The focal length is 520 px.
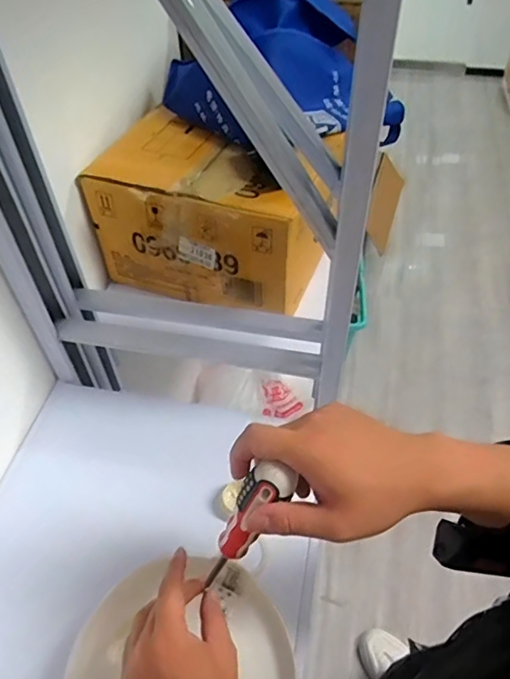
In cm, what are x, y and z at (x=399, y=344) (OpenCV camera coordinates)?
(51.9, 1.7, 185.0)

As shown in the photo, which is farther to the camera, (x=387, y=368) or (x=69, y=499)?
(x=387, y=368)

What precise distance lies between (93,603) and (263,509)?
1.274 feet

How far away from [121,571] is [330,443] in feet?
1.365

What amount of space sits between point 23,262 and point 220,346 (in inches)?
10.14

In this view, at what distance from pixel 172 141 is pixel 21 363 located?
0.419 metres

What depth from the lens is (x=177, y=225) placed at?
72.9 centimetres

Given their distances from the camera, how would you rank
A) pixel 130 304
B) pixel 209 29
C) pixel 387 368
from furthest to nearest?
1. pixel 387 368
2. pixel 130 304
3. pixel 209 29

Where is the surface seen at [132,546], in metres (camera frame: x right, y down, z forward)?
(-0.153, 0.260, 0.646)

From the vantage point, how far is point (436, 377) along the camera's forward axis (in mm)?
1866

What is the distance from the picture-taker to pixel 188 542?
0.651 m

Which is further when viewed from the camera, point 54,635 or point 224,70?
point 54,635

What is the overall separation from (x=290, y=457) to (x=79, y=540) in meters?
0.414

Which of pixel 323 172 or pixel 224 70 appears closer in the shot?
pixel 224 70

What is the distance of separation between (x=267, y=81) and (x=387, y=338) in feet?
4.892

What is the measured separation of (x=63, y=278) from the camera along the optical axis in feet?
2.233

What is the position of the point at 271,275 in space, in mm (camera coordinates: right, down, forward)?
(23, -91, 734)

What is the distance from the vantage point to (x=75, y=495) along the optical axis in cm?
65.8

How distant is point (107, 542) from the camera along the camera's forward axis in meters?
0.643

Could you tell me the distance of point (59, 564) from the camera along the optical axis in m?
0.629

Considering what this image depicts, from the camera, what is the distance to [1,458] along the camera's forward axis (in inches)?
26.56

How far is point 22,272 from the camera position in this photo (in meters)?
0.609

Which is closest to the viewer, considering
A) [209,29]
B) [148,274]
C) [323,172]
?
[209,29]
